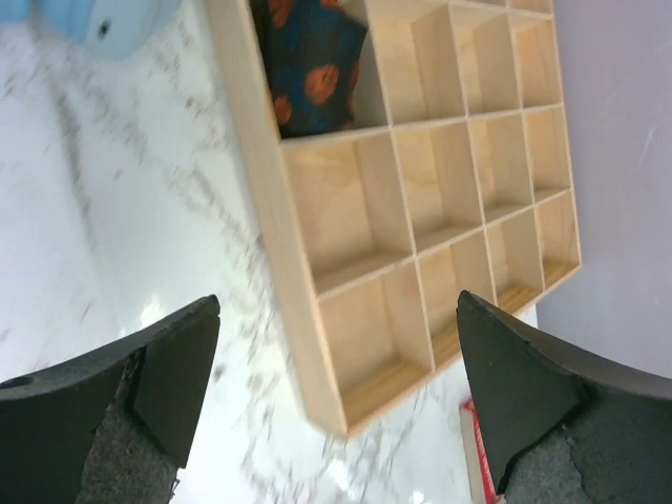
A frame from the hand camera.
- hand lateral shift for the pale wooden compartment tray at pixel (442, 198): Right: 4.4 inches.
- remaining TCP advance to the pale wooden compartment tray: 9.7 inches.
